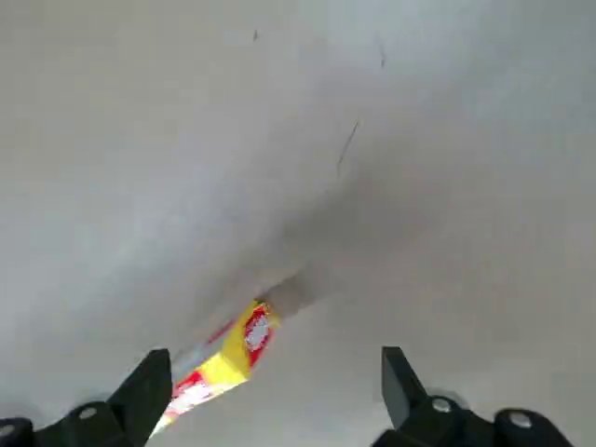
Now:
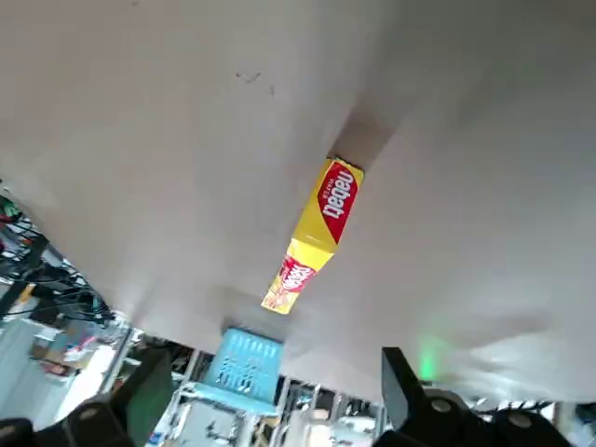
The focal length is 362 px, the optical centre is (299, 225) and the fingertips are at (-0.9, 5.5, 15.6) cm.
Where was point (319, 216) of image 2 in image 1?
[239, 343]
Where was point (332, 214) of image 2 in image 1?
[249, 347]
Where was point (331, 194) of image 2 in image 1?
[252, 330]
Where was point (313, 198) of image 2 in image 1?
[238, 327]
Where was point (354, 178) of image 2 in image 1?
[270, 324]
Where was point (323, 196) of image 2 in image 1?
[246, 328]
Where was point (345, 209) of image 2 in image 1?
[259, 346]
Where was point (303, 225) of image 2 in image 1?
[222, 346]
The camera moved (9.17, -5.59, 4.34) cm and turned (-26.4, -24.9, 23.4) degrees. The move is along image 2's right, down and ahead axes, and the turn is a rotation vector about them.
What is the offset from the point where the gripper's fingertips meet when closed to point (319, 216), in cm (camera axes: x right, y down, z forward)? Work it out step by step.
Same point in image 1: (239, 343)
Lens distortion: small
Without the rotation = (239, 343) rotated by (26.4, 24.9, -23.4) degrees = (415, 156)
Disparity in x = 415 - 319 = 96 px
Pixels from centre = 415 - 299 = 116 px
Depth = (focal length · move right - pixels from centre · move ahead) / disparity = (362 · 9.17 - 116 · 4.34) / 96 = (3319.54 - 503.44) / 96 = 2816.1 / 96 = 29.3 cm
Right of the camera = (x - centre x) · depth / focal length = (319 - 299) · 29.3 / 362 = 1.6 cm
Down from the camera = (y - centre y) · depth / focal length = (216 - 225) · 29.3 / 362 = -0.7 cm
From the fingertips = (right, down, depth) - fingertips = (1.6, -0.7, 29.3) - (-0.9, 5.5, 15.6) = (2.5, -6.2, 13.7) cm
Between the fingers? no
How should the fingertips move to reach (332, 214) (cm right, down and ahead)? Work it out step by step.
Same point in image 1: (249, 347)
Lens distortion: small
Without the rotation = (249, 347) rotated by (26.4, 24.9, -23.4) degrees = (426, 156)
Disparity in x = 426 - 332 = 94 px
Pixels from centre = 426 - 299 = 127 px
Depth = (focal length · move right - pixels from centre · move ahead) / disparity = (362 · 9.17 - 127 · 4.34) / 94 = (3319.54 - 551.18) / 94 = 2768.36 / 94 = 29.5 cm
Right of the camera = (x - centre x) · depth / focal length = (332 - 299) · 29.5 / 362 = 2.7 cm
Down from the camera = (y - centre y) · depth / focal length = (214 - 225) · 29.5 / 362 = -0.9 cm
From the fingertips = (right, down, depth) - fingertips = (2.7, -0.9, 29.5) - (-0.9, 5.5, 15.6) = (3.6, -6.4, 13.9) cm
Between the fingers? no
